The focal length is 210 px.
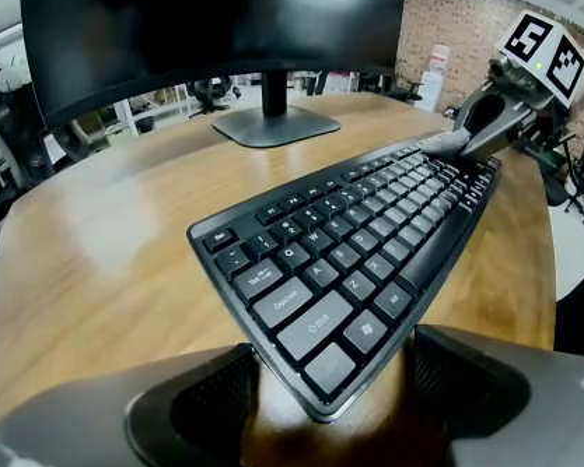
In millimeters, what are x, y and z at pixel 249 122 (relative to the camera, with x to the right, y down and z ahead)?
(-76, -186, 335)

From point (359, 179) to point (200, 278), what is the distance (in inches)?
6.12

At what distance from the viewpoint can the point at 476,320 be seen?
10.4 cm

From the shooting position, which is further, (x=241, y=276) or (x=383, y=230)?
(x=383, y=230)

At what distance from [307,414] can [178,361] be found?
0.203ft

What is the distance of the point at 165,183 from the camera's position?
22.6 centimetres

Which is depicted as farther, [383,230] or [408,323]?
[383,230]

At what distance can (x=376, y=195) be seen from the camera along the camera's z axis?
0.166 metres

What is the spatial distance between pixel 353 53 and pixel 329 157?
0.246 m

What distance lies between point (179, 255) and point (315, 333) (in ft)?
0.386

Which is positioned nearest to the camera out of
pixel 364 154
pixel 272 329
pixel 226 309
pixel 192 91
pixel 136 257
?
pixel 272 329

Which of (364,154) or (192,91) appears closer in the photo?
(364,154)

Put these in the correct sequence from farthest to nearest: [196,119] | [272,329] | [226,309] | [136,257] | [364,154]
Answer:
[196,119]
[364,154]
[136,257]
[226,309]
[272,329]

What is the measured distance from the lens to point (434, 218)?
147 mm

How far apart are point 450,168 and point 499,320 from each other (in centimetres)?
19.0

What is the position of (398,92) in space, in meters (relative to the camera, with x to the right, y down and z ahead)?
(1.318, -1.861, 2.196)

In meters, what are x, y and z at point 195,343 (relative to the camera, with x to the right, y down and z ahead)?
(-0.057, 0.062, 0.111)

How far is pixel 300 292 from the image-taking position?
0.359 ft

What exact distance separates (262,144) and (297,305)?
0.782ft

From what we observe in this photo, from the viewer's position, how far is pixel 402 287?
111 mm

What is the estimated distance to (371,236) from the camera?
13.5 centimetres

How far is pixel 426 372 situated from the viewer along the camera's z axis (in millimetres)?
82

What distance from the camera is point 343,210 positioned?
155mm
